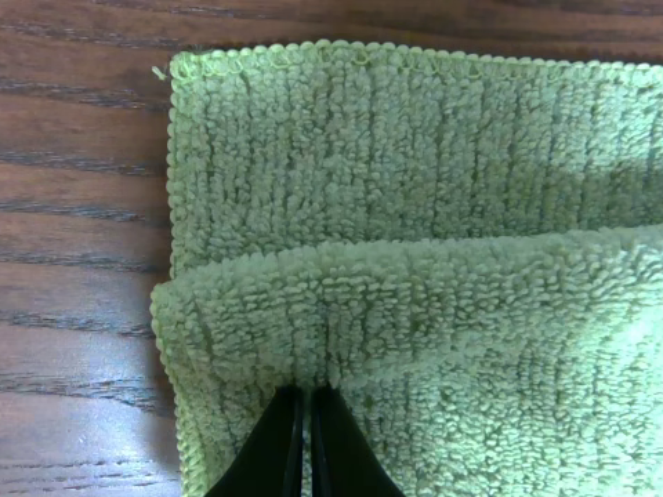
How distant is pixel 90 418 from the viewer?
9.2cm

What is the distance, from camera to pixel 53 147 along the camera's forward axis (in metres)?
0.08

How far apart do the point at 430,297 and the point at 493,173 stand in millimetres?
28

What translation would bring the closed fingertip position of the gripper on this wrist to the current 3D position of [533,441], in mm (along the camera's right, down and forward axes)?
(50, 7, 2)

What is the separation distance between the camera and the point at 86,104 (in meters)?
0.08

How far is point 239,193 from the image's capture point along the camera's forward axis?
0.09 meters

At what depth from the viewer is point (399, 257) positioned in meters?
0.08

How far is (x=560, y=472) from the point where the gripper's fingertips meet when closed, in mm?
58

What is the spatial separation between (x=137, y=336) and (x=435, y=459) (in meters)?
0.07

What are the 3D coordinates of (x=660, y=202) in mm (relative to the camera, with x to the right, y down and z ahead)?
(68, -10, 96)

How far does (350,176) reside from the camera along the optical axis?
8.6 centimetres

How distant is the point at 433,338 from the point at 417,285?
12 millimetres

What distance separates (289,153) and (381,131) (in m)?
0.02

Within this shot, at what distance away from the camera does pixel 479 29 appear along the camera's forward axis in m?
0.09

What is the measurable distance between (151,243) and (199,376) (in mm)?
28

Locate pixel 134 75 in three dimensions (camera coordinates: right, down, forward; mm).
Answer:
(-37, -33, 82)

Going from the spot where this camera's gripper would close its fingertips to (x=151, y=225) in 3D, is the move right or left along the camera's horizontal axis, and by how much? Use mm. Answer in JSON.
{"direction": "left", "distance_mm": 29}

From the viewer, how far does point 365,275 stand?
0.08 metres

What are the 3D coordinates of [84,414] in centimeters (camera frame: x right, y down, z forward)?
(-5.3, 3.6, 9.2)

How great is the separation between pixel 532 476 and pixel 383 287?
0.06 metres

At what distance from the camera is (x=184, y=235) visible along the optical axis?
84 millimetres
